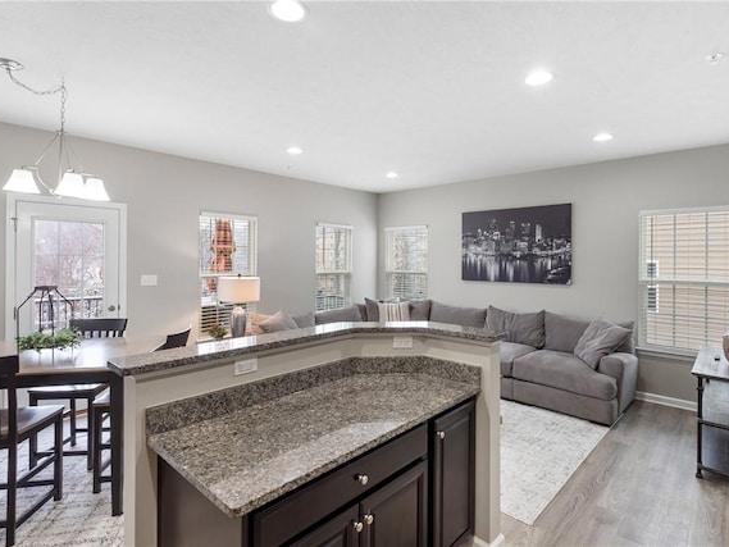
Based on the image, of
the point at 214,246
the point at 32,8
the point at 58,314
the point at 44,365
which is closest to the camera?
the point at 32,8

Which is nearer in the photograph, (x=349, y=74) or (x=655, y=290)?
(x=349, y=74)

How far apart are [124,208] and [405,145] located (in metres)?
2.95

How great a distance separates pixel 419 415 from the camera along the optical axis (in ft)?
5.45

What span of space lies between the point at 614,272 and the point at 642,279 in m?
0.28

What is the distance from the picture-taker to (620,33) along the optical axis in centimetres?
204

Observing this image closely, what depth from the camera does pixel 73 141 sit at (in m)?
3.90

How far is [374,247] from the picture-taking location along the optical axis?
7064mm

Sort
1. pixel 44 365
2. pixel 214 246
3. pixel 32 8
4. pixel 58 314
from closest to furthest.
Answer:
pixel 32 8
pixel 44 365
pixel 58 314
pixel 214 246

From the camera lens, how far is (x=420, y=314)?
6.09 m

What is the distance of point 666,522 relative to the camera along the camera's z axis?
92.4 inches

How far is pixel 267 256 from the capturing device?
5.49 metres

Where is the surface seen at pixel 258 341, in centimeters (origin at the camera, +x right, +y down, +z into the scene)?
(-47, 30, 180)

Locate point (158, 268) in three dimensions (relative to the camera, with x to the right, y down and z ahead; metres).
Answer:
(-2.26, -0.06, 4.50)

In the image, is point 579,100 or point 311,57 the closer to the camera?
point 311,57

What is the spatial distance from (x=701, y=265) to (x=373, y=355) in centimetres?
387

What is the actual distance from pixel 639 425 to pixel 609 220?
2.22 metres

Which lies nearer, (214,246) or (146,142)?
(146,142)

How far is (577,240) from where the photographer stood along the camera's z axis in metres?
4.86

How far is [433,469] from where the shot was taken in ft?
5.82

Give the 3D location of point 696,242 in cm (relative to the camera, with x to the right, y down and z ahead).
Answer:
(339, -31, 408)

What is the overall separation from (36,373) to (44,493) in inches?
35.9

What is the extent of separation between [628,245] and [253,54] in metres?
4.28
